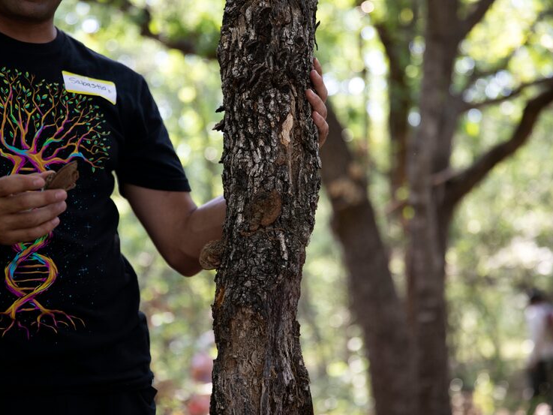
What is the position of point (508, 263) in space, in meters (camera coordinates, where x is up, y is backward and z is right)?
(-1.19, -15.06, 4.88)

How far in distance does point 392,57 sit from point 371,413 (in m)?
4.86

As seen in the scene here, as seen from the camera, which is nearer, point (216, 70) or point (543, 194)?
point (216, 70)

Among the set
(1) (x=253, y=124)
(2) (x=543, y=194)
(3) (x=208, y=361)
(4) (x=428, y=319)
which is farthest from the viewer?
(2) (x=543, y=194)

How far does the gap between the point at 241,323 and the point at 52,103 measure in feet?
2.44

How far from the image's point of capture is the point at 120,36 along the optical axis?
7.43 meters

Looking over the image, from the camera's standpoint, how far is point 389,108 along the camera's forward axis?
9903 millimetres

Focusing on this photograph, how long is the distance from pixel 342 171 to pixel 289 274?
16.9 feet

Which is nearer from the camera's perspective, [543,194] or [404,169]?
[404,169]

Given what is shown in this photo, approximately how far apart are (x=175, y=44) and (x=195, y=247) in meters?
5.49

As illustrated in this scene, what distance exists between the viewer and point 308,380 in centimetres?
168

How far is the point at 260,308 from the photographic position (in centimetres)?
161

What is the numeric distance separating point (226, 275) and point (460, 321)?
1482 centimetres

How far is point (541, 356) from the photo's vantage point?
9.39m

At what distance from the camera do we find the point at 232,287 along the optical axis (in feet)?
5.38

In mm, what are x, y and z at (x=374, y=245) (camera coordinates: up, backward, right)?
(-358, -6816, 932)

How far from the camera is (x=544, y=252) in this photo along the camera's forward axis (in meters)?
14.2

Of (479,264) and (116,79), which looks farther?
(479,264)

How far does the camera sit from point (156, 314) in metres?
8.55

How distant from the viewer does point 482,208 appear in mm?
15493

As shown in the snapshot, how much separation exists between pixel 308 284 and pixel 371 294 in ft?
45.4

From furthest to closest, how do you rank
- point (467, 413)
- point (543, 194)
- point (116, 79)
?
point (543, 194), point (467, 413), point (116, 79)

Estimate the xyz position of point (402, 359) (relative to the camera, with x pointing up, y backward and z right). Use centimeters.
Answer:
(-149, -699, 123)
